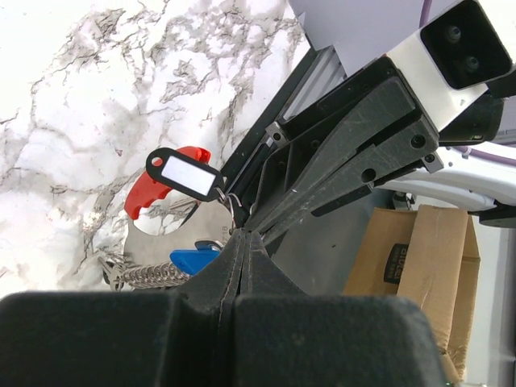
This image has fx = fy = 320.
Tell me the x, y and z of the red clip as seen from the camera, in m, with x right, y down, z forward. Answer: [-0.089, -0.005, 0.246]
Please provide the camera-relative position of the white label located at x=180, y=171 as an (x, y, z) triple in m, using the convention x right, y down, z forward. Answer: [-0.048, -0.016, 0.191]
